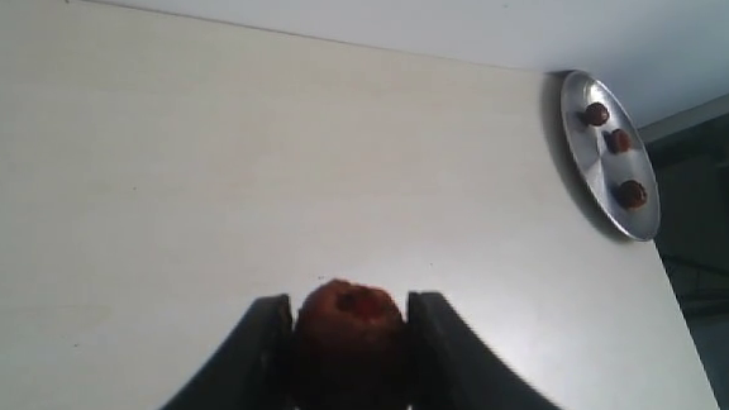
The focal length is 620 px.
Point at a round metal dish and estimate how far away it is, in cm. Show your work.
Position in the image: (603, 170)
Edges: (572, 72), (647, 239)
Size in pixels = √((647 − 572)² + (239 − 72)²) = 183 px
Physical size ≈ 20.4 cm
Depth = focal length × physical size ÷ size in pixels = 620 × 20.4 ÷ 183 = 69.1 cm
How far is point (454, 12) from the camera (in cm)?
46.9
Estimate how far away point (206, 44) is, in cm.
36.8
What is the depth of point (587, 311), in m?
0.569
